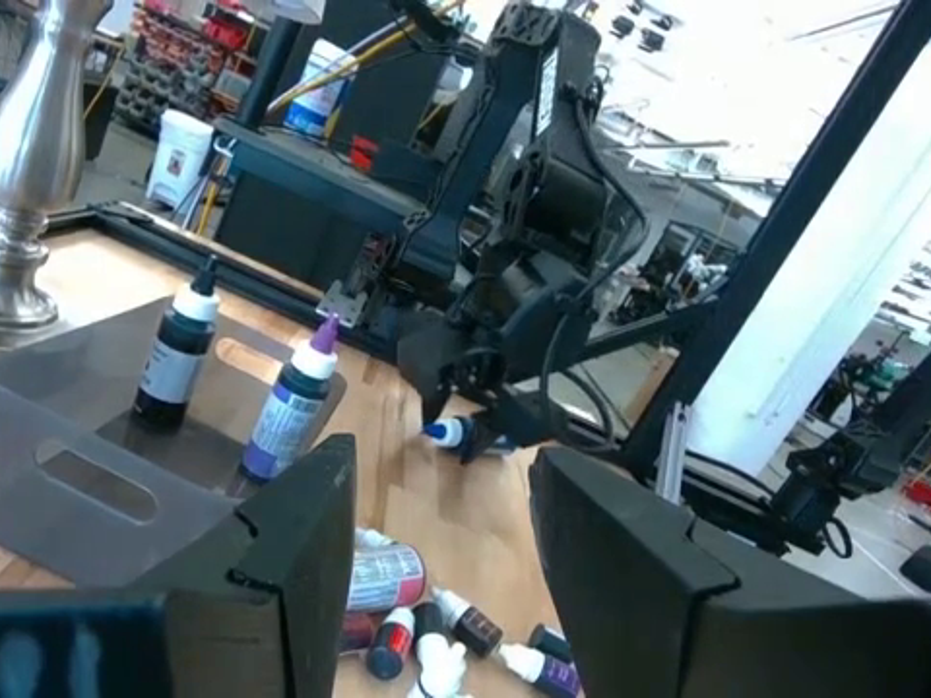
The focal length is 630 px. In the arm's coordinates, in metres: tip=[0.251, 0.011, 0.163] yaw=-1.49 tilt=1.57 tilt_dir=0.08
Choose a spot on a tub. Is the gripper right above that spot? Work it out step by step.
Tub: pixel (117, 466)
Spot straight below the gripper: below the image
Error right in the image ≈ -0.083 m
Error up in the image ≈ 0.140 m
Image right, in the arm's axes = (cos(yaw), sin(yaw)) = (cos(-1.49), sin(-1.49)) = (0.081, -0.997)
Image up, in the arm's axes = (-sin(yaw), cos(yaw)) = (0.997, 0.081)
Move = error right × image right + error up × image up = -0.083 × (0.081, -0.997) + 0.140 × (0.997, 0.081) = (0.133, 0.094) m
Goal = tip + move = (0.251, 0.011) + (0.133, 0.094) = (0.384, 0.105) m
Distance to move = √(0.133² + 0.094²) = 0.163 m
Lined up (within 0.02 m)? 0.163 ≥ 0.02, so no
